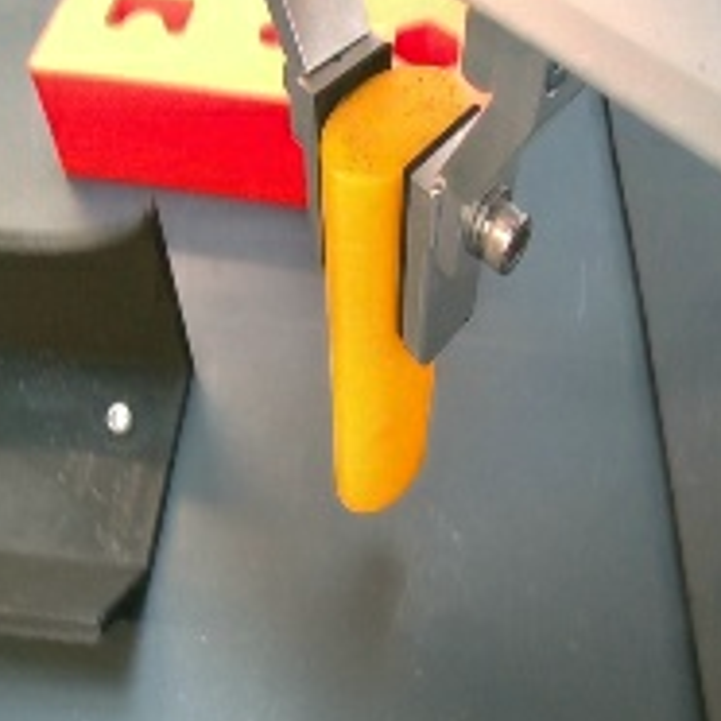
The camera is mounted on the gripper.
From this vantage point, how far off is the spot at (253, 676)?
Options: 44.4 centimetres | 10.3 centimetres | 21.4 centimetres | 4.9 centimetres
21.4 centimetres

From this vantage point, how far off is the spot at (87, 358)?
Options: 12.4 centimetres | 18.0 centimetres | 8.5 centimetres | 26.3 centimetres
26.3 centimetres

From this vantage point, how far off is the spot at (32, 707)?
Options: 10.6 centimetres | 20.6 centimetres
20.6 centimetres

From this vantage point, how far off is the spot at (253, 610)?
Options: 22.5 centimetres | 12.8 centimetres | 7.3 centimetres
22.5 centimetres

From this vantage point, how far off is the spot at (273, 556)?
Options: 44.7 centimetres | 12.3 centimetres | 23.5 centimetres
23.5 centimetres

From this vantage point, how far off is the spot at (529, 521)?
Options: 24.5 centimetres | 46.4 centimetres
24.5 centimetres

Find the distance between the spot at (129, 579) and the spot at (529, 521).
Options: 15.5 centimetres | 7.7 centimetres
15.5 centimetres

